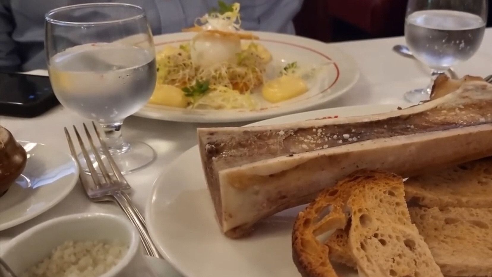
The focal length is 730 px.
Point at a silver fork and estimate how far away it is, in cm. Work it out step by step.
Pixel: (108, 182)
Endpoints: (72, 126), (157, 256)
Apparent span = √((157 − 72)² + (256 − 126)²) = 155 px
Actual span ≈ 8.0 cm
Depth = focal length × actual span ÷ apparent span = 730 × 8.0 ÷ 155 = 37.7 cm
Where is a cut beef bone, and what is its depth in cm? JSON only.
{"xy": [355, 146], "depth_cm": 34.9}
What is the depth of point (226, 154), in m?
0.347
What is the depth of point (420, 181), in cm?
36.7
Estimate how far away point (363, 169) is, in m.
0.351
